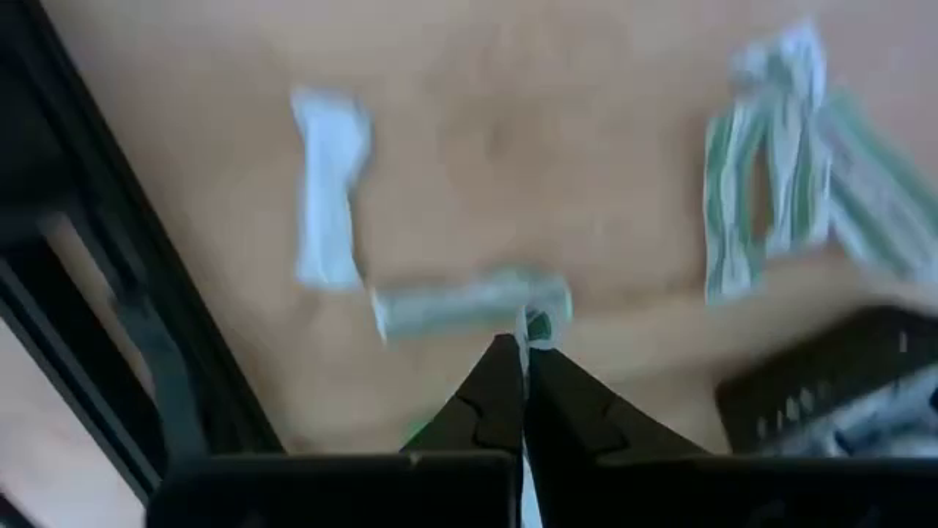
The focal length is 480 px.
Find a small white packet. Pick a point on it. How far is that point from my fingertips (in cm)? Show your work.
Where the fingertips would meet: at (516, 351), depth ~ 11.0 cm
Small white packet: at (333, 122), depth ~ 17.8 cm
Forward = object depth - fingertip depth = 17.8 - 11.0 = 6.8 cm
Right of the fingertips ~ -6.2 cm
Down from the fingertips ~ -7.4 cm
Total distance = sqrt(forward**2 + right**2 + down**2) = sqrt(6.8**2 + (-6.2)**2 + (-7.4)**2) = 11.8 cm
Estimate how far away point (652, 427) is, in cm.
6.5
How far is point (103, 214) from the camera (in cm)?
18.3
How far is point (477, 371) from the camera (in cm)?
8.5
